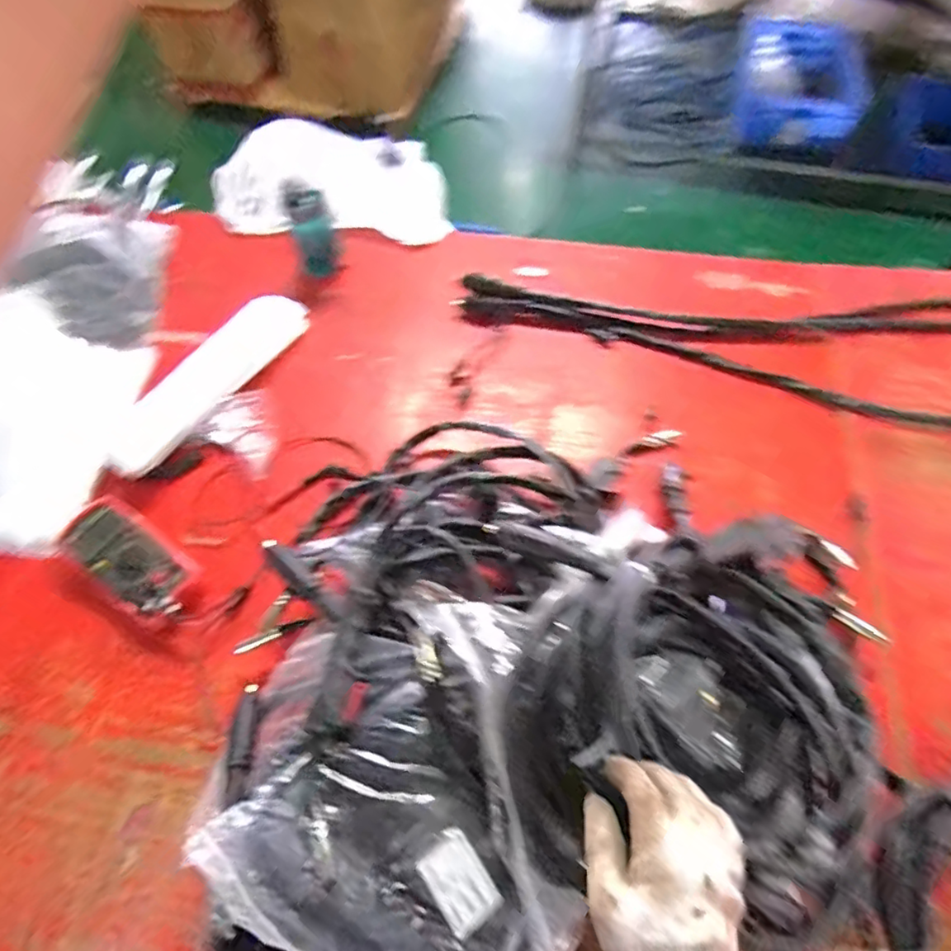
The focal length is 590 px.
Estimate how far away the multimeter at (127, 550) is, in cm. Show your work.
Opposite edges: (78, 514), (184, 607)
Real size ≈ 18.9 cm
Apparent size = √((184 - 78)² + (607 - 514)²) = 141 px
Distance from the camera = focal length · real size / apparent size = 590 · 18.9 / 141 = 79.1 cm
